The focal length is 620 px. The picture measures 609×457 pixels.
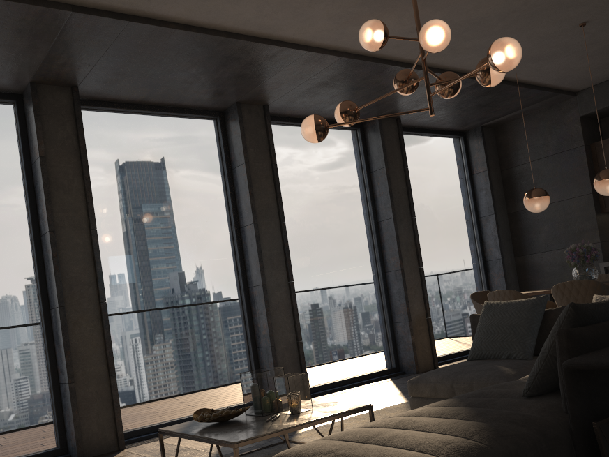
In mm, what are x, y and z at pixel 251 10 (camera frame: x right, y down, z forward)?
(-377, -1532, 4513)

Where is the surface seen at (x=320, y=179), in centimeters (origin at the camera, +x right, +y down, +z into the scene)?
(18, -54, 699)

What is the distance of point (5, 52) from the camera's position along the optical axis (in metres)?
4.44

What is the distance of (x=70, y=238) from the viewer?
4.93 metres

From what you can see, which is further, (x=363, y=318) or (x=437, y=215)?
(x=437, y=215)

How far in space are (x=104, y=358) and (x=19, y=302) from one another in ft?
2.65

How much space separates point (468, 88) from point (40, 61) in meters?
4.32

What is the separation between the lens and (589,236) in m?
7.64

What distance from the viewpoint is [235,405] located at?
5.77 meters

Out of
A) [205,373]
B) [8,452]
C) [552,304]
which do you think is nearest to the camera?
[8,452]

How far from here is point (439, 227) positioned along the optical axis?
8055 mm

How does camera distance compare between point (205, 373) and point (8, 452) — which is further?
point (205, 373)

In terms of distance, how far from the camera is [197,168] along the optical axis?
6.07m

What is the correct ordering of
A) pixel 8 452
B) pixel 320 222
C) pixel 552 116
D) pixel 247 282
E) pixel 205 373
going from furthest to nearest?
1. pixel 552 116
2. pixel 320 222
3. pixel 247 282
4. pixel 205 373
5. pixel 8 452

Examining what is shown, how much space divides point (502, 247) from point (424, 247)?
126 cm

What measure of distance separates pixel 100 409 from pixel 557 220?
600 centimetres

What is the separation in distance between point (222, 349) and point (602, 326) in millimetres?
3913

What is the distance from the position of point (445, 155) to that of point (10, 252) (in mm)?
5616

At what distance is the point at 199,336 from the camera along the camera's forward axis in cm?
573

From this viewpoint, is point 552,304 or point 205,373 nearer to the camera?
point 552,304

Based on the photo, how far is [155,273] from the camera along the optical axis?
5.59m

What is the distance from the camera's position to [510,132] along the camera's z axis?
8485mm

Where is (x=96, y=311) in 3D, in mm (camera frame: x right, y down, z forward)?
(-1688, 672, 4930)
